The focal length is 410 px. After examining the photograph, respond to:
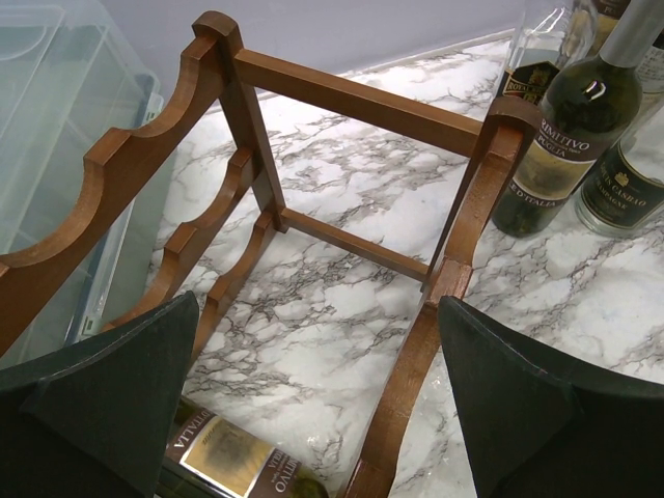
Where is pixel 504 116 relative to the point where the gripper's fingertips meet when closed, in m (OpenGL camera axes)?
(0.100, 0.094, -0.073)

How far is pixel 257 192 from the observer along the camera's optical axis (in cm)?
43.7

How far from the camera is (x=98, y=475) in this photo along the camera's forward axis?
87mm

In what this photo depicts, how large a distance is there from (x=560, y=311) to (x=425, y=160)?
0.250 meters

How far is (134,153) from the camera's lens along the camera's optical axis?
239 millimetres

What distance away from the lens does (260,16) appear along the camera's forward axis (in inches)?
20.75

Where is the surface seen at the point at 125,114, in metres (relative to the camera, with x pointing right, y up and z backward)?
(-0.220, 0.146, -0.422)

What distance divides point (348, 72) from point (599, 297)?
1.546ft

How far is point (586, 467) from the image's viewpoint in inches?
2.56

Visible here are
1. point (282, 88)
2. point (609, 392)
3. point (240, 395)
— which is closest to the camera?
point (609, 392)

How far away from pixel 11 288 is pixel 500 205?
0.446 metres

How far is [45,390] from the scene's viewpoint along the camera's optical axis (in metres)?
0.071

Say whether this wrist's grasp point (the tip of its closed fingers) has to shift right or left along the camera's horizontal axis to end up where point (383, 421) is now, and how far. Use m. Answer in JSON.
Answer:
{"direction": "right", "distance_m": 0.028}

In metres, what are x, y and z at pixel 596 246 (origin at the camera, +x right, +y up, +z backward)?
(0.310, 0.009, -0.479)

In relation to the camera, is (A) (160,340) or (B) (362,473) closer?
(A) (160,340)

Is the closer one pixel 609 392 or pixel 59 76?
pixel 609 392

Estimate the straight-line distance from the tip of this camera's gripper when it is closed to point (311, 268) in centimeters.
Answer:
33.2

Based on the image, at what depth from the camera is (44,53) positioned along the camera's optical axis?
35.8 centimetres

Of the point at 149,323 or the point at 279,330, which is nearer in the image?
the point at 149,323

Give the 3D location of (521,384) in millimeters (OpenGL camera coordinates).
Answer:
(39, -27, -84)

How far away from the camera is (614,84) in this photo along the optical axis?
30.7 cm

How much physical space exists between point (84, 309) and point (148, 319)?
276 mm

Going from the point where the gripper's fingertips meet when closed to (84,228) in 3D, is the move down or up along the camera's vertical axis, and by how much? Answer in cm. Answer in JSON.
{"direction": "up", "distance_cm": 3.3}

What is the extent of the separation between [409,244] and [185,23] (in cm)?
39.2

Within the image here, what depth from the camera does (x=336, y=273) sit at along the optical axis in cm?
47.7

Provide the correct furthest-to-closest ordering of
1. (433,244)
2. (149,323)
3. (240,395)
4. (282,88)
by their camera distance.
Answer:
1. (433,244)
2. (240,395)
3. (282,88)
4. (149,323)

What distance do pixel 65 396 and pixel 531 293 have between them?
1.533 feet
